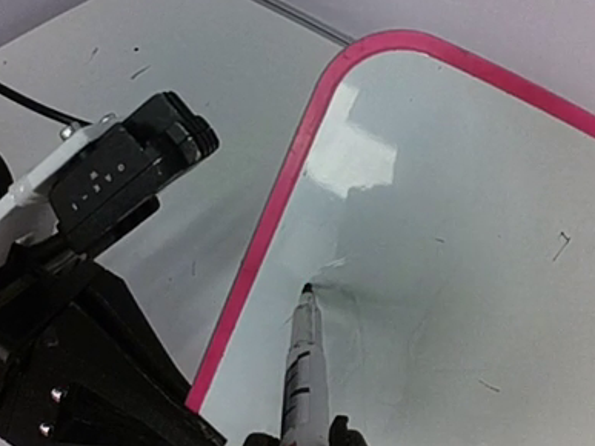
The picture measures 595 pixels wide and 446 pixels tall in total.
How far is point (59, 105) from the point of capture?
17.74 inches

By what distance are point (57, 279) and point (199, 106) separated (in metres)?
0.32

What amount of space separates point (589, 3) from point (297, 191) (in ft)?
1.38

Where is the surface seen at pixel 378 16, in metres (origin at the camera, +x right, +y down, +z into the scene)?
(0.094, -0.237, 0.572)

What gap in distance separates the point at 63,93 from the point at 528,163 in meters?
0.45

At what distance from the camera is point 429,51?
0.14 metres

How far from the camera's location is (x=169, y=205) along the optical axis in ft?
1.33

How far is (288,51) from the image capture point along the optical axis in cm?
54.3

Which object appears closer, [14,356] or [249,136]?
[14,356]

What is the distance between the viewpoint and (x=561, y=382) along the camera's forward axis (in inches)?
5.86

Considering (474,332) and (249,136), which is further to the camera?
(249,136)

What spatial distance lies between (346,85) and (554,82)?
1.438 feet

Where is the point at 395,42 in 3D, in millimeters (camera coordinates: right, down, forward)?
(27, -49, 137)

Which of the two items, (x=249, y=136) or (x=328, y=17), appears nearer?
(x=249, y=136)

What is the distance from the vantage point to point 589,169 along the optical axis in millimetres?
131

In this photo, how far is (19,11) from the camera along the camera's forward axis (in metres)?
0.51

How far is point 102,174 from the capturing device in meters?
0.14

